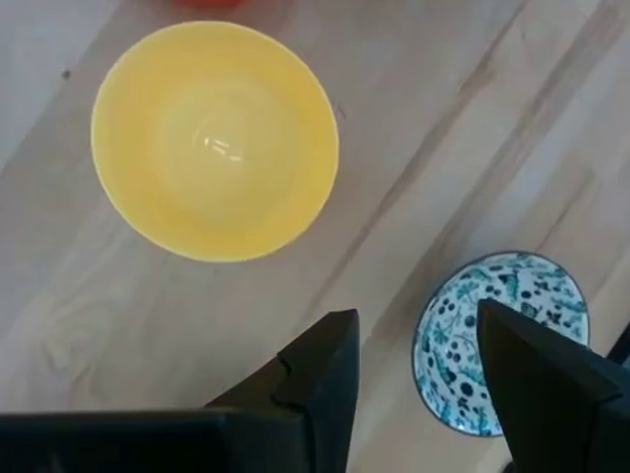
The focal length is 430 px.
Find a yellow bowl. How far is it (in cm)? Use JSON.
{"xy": [214, 138], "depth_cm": 24.9}
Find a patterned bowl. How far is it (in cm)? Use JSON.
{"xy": [454, 346], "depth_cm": 30.0}
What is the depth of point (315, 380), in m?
0.07
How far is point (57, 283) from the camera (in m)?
0.25
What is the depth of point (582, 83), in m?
0.30
